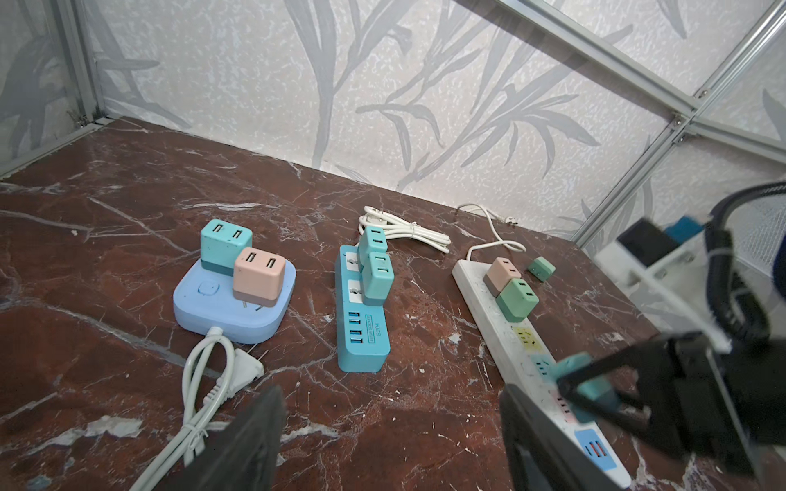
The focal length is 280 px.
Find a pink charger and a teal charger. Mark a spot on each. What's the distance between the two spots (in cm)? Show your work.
Pink charger: at (260, 276), depth ≈ 25.3 cm
Teal charger: at (224, 246), depth ≈ 26.6 cm
Gap in the image plane ≈ 4.7 cm
Depth gap = 26.6 − 25.3 = 1.3 cm
Straight-line distance = √(gap in the image plane² + depth gap²) = √(4.7² + 1.3²) = 4.9 cm
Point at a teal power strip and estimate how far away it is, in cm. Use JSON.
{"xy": [361, 343], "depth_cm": 28.5}
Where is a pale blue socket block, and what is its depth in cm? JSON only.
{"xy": [200, 314], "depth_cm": 25.1}
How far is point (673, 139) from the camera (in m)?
0.682
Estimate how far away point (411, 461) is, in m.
0.250
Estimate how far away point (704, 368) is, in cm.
16.2
